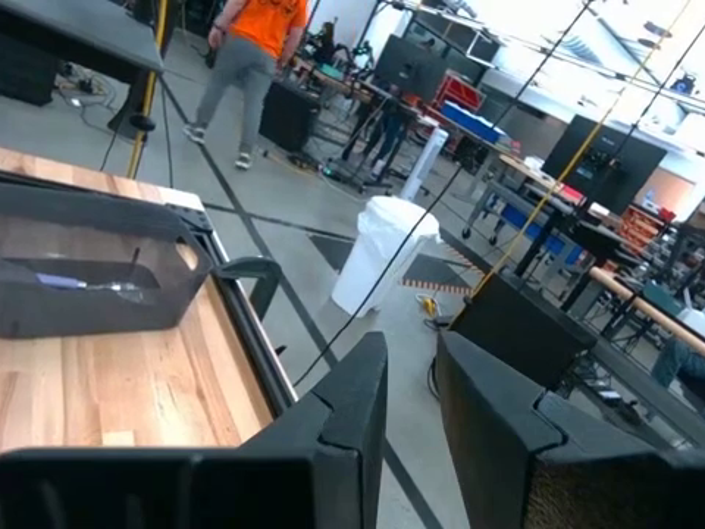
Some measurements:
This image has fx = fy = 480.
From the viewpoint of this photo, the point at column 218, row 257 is 66 centimetres away.
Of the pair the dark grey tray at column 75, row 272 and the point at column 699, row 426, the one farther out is the point at column 699, row 426.
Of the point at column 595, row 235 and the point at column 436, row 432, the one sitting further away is the point at column 595, row 235.
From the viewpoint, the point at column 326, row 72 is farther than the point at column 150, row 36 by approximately 370 centimetres.
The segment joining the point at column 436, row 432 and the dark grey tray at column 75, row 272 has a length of 174 centimetres.
